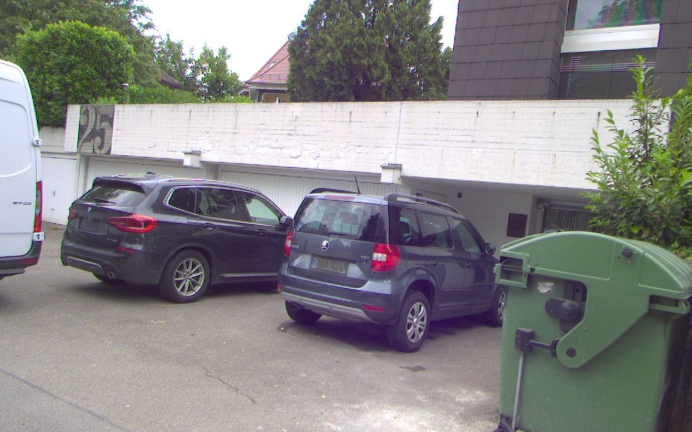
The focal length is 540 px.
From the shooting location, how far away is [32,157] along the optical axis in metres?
6.21

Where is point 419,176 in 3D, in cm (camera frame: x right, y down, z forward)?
(134, -67, 970)

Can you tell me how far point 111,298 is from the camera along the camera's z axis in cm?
726

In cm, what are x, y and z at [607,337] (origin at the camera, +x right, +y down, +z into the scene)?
(142, 63, 284)

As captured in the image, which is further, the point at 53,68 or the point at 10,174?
the point at 53,68

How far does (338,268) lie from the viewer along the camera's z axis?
19.3 feet

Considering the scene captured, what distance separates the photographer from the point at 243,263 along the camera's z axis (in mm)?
8095

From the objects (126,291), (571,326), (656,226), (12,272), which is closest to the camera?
(571,326)

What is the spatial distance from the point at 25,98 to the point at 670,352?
654 centimetres

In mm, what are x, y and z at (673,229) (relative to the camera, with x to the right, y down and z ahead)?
(2518, 102, 4033)

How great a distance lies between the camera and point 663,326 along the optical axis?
2759 mm

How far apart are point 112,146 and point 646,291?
1450cm

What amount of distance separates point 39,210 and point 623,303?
6.11 m

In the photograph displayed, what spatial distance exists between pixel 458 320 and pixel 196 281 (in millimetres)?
3720

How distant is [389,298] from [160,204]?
3.35 metres

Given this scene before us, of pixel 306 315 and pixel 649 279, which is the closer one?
pixel 649 279

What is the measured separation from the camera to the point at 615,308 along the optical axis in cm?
281

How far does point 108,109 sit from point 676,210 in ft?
47.2

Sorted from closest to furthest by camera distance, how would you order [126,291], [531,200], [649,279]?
1. [649,279]
2. [126,291]
3. [531,200]

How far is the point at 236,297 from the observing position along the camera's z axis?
8271mm

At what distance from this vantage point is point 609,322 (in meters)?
2.82

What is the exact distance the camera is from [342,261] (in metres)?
5.82

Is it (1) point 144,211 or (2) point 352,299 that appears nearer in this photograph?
(2) point 352,299
